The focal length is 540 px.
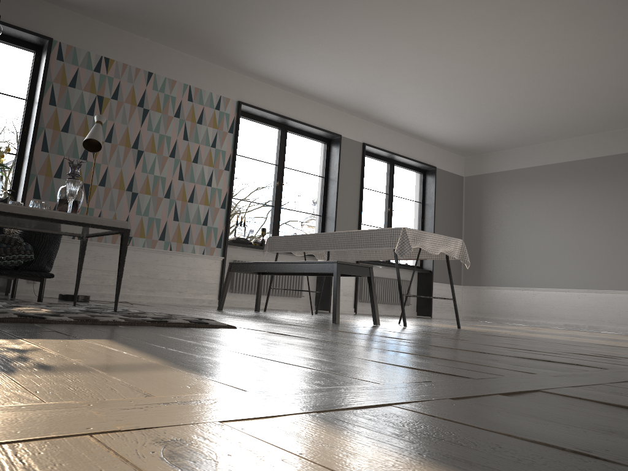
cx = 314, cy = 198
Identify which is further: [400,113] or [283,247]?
[400,113]

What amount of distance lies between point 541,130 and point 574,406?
8.20 metres

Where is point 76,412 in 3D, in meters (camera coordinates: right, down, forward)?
(-0.29, 0.26, 0.66)

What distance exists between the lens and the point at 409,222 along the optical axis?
56.7m

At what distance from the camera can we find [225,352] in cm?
149

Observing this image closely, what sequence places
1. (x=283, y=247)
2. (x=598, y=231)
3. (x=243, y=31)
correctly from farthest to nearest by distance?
1. (x=598, y=231)
2. (x=243, y=31)
3. (x=283, y=247)

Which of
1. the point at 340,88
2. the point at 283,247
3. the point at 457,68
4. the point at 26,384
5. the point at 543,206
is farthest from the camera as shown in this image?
the point at 543,206

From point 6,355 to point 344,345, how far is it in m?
1.17

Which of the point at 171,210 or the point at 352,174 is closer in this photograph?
the point at 171,210

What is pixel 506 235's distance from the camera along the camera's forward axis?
30.5ft

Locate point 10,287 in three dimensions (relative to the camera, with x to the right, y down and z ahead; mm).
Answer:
(-2883, 849, 5148)

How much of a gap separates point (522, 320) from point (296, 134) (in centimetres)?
475

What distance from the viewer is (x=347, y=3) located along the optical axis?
5268 millimetres

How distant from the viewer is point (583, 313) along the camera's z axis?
8118 millimetres

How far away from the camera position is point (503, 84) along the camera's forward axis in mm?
6873

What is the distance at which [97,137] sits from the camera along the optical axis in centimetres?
477

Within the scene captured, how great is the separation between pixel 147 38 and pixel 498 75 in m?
4.20

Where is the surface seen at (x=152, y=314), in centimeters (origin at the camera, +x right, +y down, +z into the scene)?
(-83, 59, 278)

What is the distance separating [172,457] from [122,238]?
2580 millimetres

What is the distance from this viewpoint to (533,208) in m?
9.02

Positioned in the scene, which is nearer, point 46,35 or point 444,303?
point 46,35

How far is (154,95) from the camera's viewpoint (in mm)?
6309

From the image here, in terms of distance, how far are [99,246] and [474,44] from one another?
4565 mm
